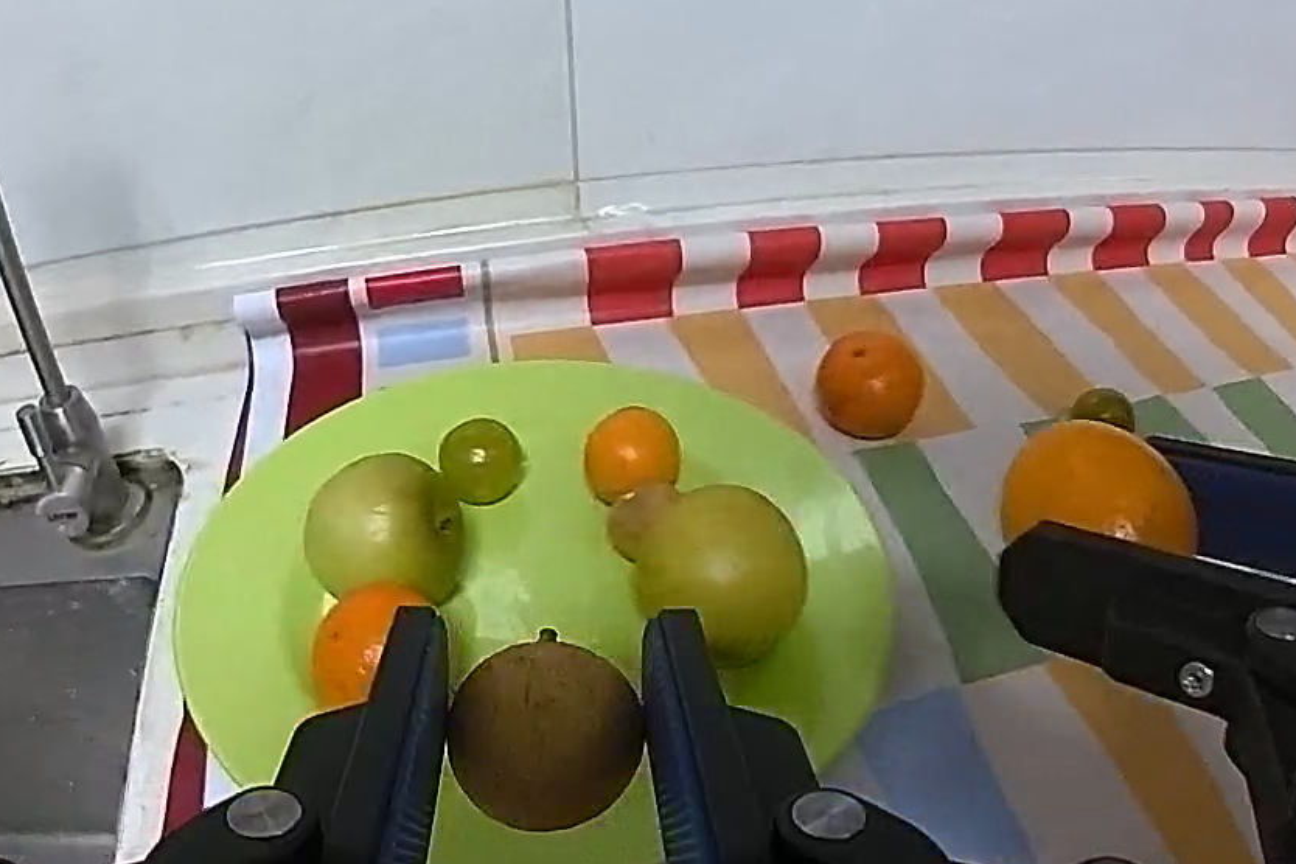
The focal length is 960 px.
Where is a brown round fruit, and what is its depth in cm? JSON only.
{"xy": [549, 734], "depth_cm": 11.0}
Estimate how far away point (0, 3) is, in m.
0.33
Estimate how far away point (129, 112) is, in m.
0.37
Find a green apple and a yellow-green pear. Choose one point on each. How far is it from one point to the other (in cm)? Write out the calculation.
Green apple: at (381, 524), depth ≈ 26.7 cm
Yellow-green pear: at (720, 571), depth ≈ 24.9 cm
Gap across the image ≈ 9.4 cm
Depth gap = 26.7 − 24.9 = 1.8 cm
Straight-line distance = √(gap across the image² + depth gap²) = √(9.4² + 1.8²) = 9.6 cm
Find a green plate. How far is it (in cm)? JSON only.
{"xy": [844, 583], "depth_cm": 27.6}
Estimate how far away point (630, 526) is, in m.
0.30
